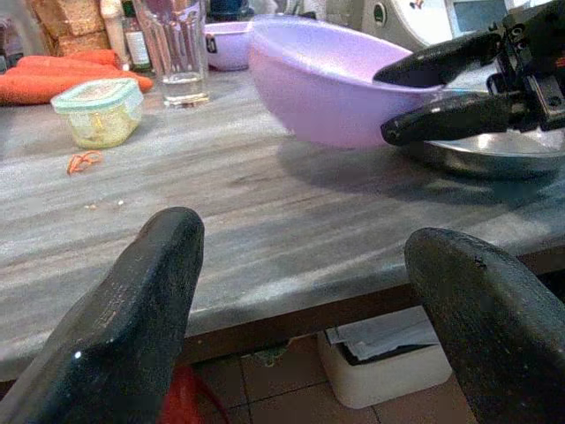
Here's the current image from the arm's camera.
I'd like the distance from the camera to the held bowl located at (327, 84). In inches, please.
8 in
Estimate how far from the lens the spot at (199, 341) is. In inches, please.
7 in
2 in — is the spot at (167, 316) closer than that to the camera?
Nope
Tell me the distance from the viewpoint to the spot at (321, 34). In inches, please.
12 in
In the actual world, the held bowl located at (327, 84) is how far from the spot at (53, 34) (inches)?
24 in
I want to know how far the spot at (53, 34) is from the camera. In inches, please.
23 in
